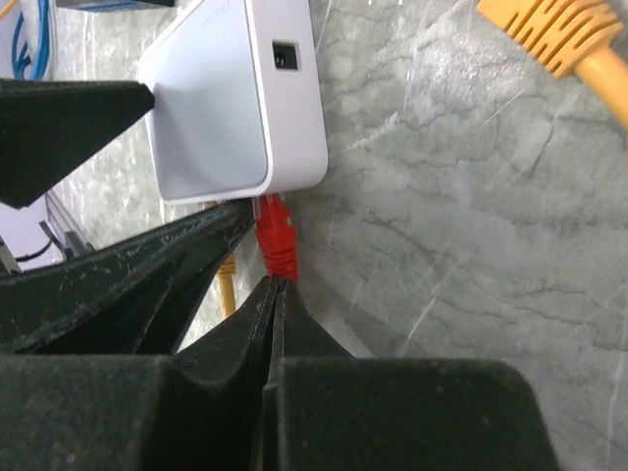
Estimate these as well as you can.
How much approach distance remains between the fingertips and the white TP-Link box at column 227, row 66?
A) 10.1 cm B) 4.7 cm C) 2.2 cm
B)
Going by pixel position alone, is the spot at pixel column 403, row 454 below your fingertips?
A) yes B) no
A)
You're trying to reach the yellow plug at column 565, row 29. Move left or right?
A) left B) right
B)
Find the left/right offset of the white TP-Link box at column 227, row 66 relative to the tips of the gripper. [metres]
Left 0.016 m
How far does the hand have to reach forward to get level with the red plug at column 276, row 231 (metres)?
0.014 m
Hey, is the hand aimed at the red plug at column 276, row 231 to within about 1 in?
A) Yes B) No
A)
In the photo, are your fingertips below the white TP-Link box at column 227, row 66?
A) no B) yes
B)
